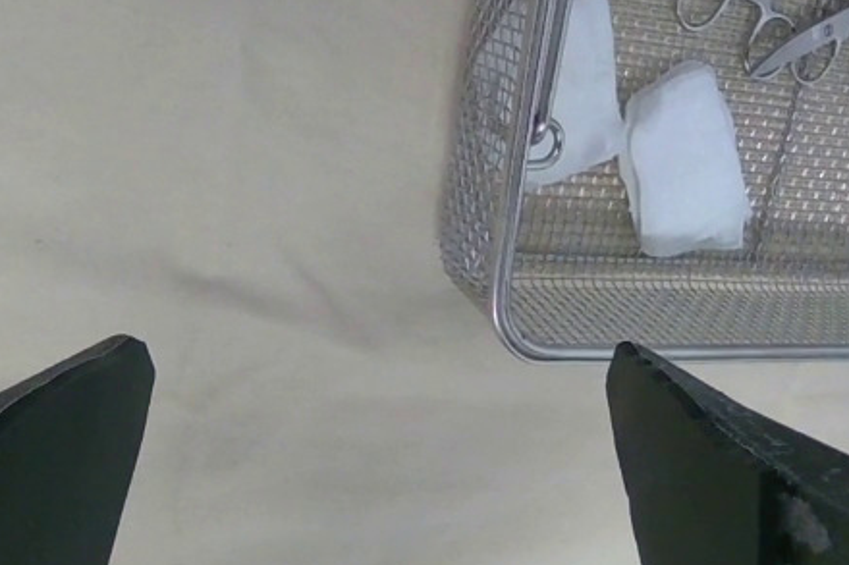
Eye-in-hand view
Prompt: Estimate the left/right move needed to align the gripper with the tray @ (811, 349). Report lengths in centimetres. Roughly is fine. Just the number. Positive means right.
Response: 16

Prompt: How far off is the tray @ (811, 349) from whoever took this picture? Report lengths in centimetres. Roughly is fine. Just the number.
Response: 33

